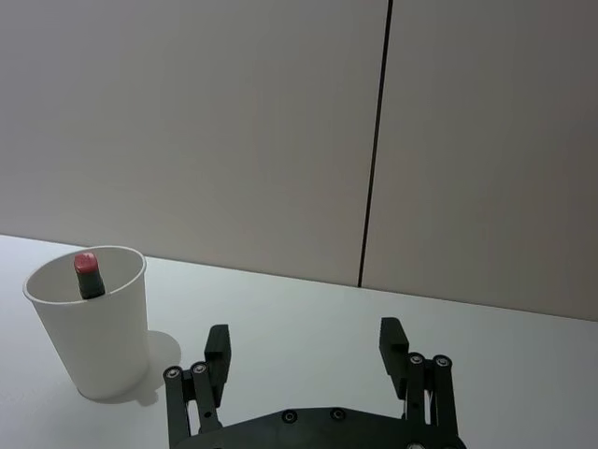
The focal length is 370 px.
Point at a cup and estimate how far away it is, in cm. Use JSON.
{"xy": [98, 334], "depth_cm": 28.0}
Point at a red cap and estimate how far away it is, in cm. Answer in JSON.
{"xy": [86, 262], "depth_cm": 24.2}
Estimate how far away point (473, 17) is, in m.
0.339
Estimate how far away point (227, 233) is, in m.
0.500
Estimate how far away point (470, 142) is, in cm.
38.6
